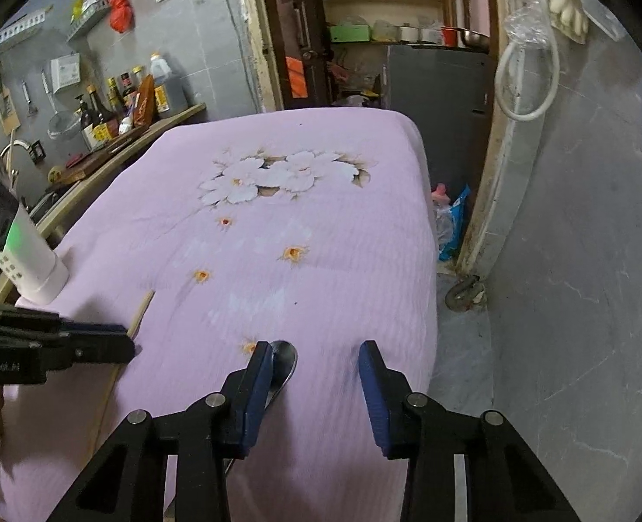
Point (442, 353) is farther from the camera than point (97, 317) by 69.0 cm.
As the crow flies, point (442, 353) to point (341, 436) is 89.5 cm.
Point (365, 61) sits 148.6 cm from the camera.
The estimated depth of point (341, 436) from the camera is 9.6 cm.
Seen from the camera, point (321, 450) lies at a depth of 9.2 cm.
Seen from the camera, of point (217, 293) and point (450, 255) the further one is point (450, 255).
